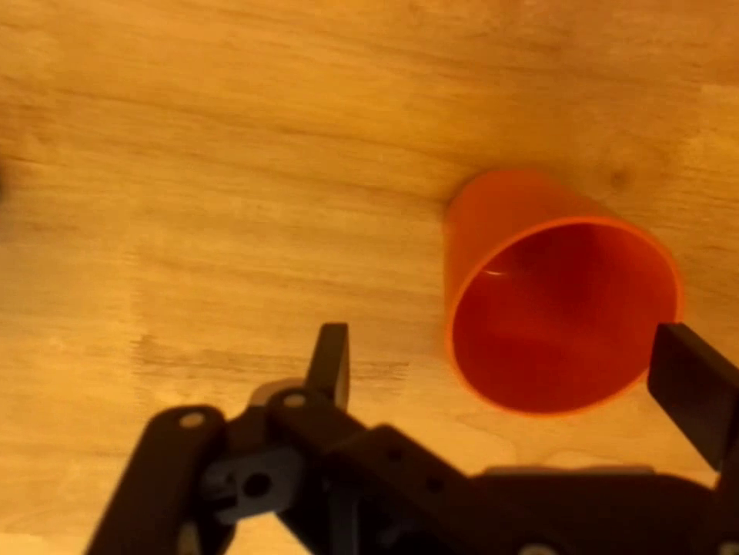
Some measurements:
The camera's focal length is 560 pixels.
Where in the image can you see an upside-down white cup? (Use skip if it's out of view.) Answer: skip
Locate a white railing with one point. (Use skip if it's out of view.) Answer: skip
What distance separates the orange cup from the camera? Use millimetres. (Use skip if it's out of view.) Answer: 218
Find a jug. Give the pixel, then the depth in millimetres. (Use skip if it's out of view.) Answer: skip
